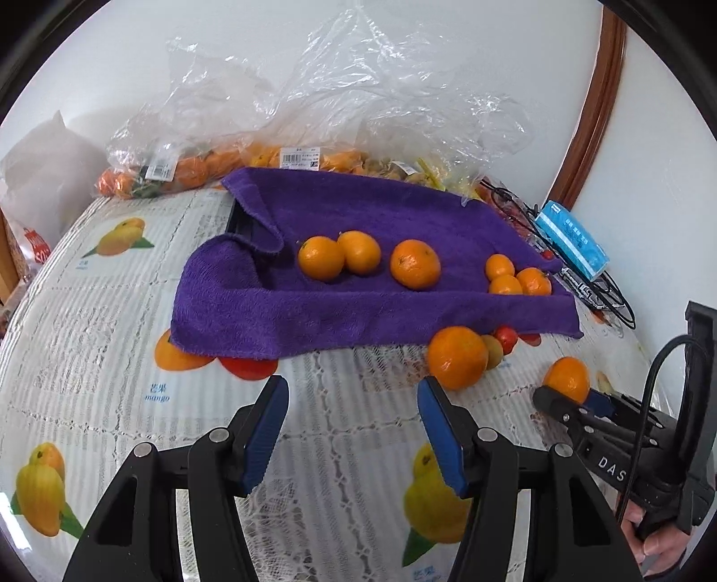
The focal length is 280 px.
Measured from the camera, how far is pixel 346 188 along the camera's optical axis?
0.974 feet

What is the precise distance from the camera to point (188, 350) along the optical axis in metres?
0.140

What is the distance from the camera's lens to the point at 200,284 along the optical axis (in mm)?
135

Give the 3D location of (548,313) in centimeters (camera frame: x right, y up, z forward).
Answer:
(18.9, -0.2, 21.9)

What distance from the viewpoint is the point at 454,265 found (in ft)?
0.877

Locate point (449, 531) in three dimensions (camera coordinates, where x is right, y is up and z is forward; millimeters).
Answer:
(49, -112, 101)

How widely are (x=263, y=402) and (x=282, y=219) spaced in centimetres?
19.9

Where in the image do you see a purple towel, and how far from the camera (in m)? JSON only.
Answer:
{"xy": [359, 309], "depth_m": 0.157}

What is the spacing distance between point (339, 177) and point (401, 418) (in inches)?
10.36

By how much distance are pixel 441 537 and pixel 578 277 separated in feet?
1.398

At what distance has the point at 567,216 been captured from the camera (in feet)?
1.157

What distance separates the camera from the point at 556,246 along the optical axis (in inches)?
15.04

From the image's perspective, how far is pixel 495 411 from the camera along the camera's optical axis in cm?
16.3

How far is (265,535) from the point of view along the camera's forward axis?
0.088m

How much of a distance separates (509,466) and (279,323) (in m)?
0.123

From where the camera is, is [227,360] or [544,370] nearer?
[227,360]

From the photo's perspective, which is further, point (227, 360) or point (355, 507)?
point (227, 360)

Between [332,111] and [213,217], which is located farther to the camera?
[332,111]

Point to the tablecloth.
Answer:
[112,340]
